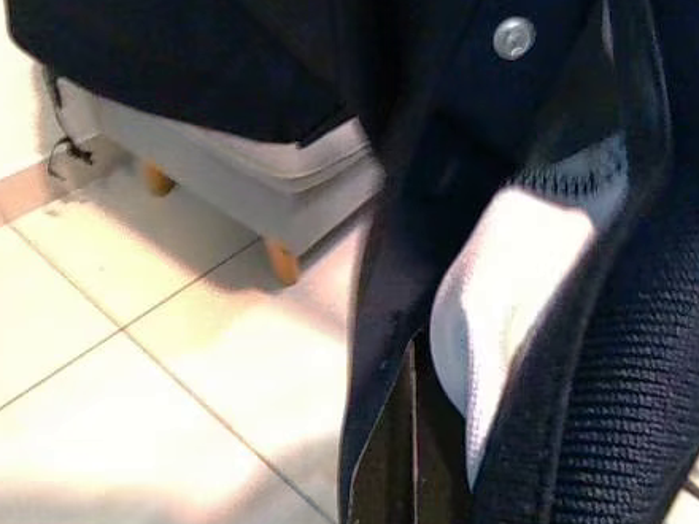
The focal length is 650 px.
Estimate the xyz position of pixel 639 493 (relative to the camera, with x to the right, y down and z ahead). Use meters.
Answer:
(0.028, 0.022, 0.060)

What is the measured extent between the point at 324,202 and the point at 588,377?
0.871 metres

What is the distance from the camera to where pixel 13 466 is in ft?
3.003

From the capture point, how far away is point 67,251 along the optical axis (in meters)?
1.149

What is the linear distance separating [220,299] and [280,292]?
0.098 meters

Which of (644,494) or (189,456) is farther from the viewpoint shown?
(189,456)

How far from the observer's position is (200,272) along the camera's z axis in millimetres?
1118

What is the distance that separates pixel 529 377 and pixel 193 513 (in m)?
0.890

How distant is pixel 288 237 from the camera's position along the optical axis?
37.13 inches

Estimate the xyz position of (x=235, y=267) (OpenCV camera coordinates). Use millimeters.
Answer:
(-193, 9, 1128)

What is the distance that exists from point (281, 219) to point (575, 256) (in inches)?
33.69

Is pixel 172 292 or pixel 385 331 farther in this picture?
pixel 172 292

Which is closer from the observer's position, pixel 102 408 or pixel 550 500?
pixel 550 500

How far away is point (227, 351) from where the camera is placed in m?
1.014

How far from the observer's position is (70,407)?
96.5cm

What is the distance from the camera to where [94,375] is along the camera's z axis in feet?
3.260

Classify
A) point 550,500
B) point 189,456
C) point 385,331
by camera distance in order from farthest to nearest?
point 189,456 > point 385,331 > point 550,500

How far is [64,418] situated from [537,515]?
1008 mm

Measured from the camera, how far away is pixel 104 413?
0.956 m

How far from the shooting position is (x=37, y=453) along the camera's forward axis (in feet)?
3.033

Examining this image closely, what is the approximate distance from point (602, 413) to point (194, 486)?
90.6 centimetres

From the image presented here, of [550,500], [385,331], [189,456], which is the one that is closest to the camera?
[550,500]

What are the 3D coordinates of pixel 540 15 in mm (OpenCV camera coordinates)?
(30, -39, 99)
